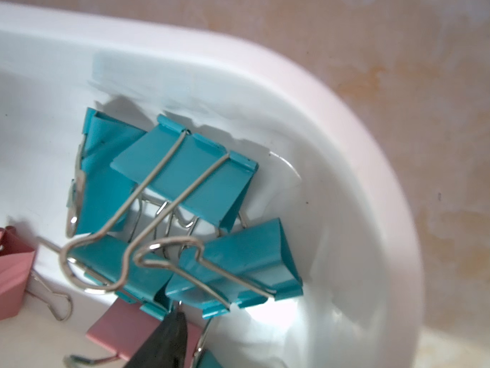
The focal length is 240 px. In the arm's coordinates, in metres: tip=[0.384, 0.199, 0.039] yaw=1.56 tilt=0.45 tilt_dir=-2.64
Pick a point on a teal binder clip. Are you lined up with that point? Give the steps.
Teal binder clip: at (99, 188)
Spot straight below the gripper: (258, 306)
Error right in the image: about -0.079 m
Error up in the image: about 0.051 m
Image right, in the arm's axes = (cos(yaw), sin(yaw)) = (cos(1.56), sin(1.56)) = (0.011, 1.000)
Image up, in the arm's axes = (-sin(yaw), cos(yaw)) = (-1.000, 0.011)
Move = error right * image right + error up * image up = -0.079 * (0.011, 1.000) + 0.051 * (-1.000, 0.011) = (-0.052, -0.078) m
Goal = tip + move = (0.384, 0.199) + (-0.052, -0.078) = (0.332, 0.121) m
Distance to move = sqrt((-0.052)^2 + (-0.078)^2) = 0.094 m
Lined up (within 0.02 m)? 0.094 >= 0.02, so no
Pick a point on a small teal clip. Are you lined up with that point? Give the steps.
Small teal clip: at (252, 252)
Spot straight below the gripper: (258, 306)
Error right in the image: about -0.001 m
Error up in the image: about 0.026 m
Image right, in the arm's axes = (cos(yaw), sin(yaw)) = (cos(1.56), sin(1.56)) = (0.011, 1.000)
Image up, in the arm's axes = (-sin(yaw), cos(yaw)) = (-1.000, 0.011)
Move = error right * image right + error up * image up = -0.001 * (0.011, 1.000) + 0.026 * (-1.000, 0.011) = (-0.026, -0.001) m
Goal = tip + move = (0.384, 0.199) + (-0.026, -0.001) = (0.358, 0.198) m
Distance to move = sqrt((-0.026)^2 + (-0.001)^2) = 0.026 m
Lined up (within 0.02 m)? 0.026 >= 0.02, so no
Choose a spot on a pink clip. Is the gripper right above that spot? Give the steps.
Pink clip: at (123, 328)
Spot straight below the gripper: (258, 306)
Error right in the image: about -0.067 m
Error up in the image: about -0.015 m
Image right, in the arm's axes = (cos(yaw), sin(yaw)) = (cos(1.56), sin(1.56)) = (0.011, 1.000)
Image up, in the arm's axes = (-sin(yaw), cos(yaw)) = (-1.000, 0.011)
Move = error right * image right + error up * image up = -0.067 * (0.011, 1.000) + (-0.015) * (-1.000, 0.011) = (0.014, -0.067) m
Goal = tip + move = (0.384, 0.199) + (0.014, -0.067) = (0.398, 0.132) m
Distance to move = sqrt(0.014^2 + (-0.067)^2) = 0.068 m
Lined up (within 0.02 m)? 0.068 >= 0.02, so no
